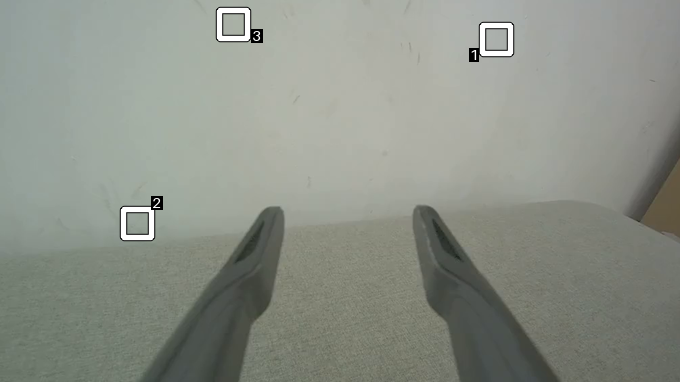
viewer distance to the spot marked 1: 50 cm
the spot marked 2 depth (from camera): 48 cm
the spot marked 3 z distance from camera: 38 cm
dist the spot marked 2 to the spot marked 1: 60 cm
